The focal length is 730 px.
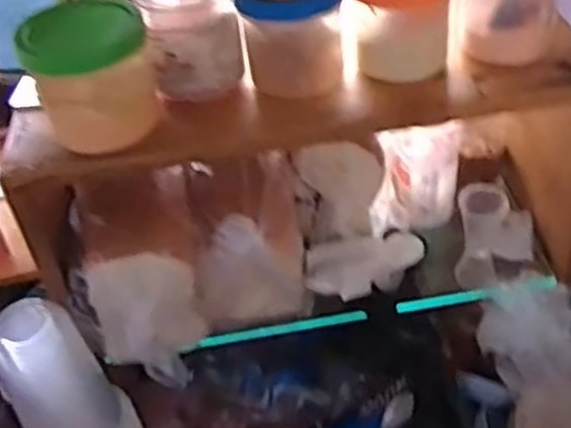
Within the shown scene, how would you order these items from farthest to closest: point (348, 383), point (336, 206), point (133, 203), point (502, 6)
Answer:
1. point (348, 383)
2. point (336, 206)
3. point (133, 203)
4. point (502, 6)

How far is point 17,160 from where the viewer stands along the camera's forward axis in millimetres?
589

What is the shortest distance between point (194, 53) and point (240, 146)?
0.284ft

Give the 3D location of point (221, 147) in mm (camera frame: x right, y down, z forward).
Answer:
(-52, -56, 610)

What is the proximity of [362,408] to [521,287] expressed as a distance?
0.847 ft

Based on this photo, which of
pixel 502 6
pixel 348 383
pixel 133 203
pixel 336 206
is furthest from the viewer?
pixel 348 383

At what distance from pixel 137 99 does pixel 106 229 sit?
12.7 cm

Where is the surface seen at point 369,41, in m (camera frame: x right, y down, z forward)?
(0.071, -0.145, 0.600)

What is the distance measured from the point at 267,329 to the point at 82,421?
0.601 feet

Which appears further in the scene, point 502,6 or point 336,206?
point 336,206

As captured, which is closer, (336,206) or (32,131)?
(32,131)

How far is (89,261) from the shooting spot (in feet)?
2.13

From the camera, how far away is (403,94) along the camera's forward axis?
0.60 meters

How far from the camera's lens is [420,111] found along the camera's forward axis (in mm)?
595

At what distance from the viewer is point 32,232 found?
2.032 ft

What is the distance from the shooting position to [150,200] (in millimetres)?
655

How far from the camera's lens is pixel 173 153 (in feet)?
1.97

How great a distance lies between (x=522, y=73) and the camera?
59.6 centimetres

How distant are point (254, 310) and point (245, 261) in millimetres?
74

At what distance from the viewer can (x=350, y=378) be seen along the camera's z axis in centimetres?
87.5

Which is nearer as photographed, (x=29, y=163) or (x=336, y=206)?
(x=29, y=163)

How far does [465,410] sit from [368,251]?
0.644ft

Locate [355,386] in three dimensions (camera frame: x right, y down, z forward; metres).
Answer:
(0.084, 0.199, 0.874)
